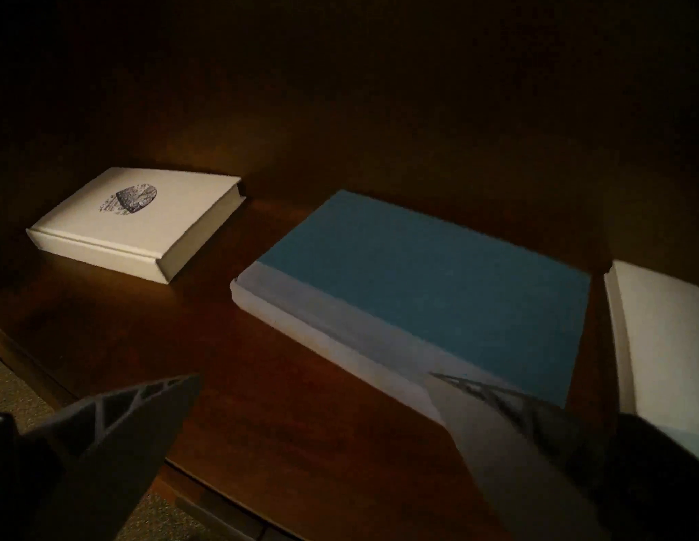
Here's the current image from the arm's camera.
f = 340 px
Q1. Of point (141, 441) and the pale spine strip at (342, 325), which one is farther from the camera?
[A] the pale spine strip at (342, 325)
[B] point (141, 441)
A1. [A] the pale spine strip at (342, 325)

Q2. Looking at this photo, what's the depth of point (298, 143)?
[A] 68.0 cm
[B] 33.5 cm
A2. [B] 33.5 cm

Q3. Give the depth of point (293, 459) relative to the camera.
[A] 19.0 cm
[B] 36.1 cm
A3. [A] 19.0 cm

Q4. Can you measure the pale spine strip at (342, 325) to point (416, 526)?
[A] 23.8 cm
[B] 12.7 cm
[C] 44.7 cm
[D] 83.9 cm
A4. [B] 12.7 cm

